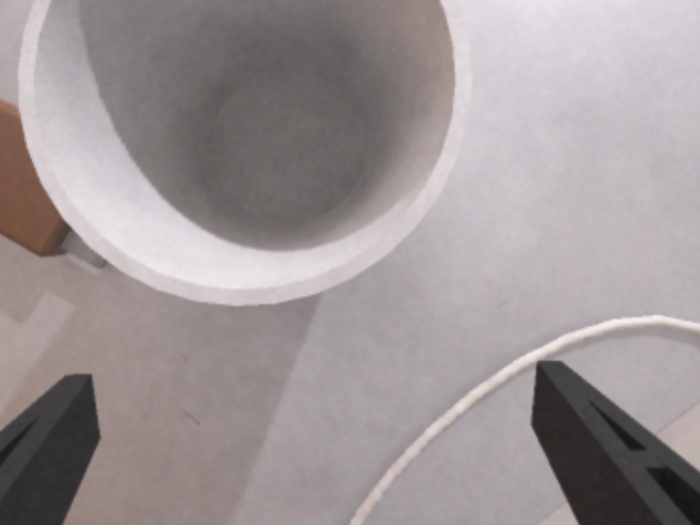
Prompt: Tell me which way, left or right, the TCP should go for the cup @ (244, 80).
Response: left

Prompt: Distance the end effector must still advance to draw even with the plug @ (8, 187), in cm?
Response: about 9.6cm

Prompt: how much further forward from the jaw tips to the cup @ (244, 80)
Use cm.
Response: about 11.6cm

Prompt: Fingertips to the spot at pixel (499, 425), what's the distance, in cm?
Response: about 12.0cm

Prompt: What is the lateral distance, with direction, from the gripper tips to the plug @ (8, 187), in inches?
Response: 3.9in to the left

